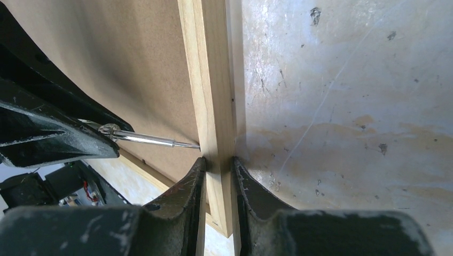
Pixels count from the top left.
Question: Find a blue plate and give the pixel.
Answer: There isn't a blue plate in this view.

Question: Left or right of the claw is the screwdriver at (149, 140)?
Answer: Compared with the jaws, the screwdriver at (149, 140) is off to the left.

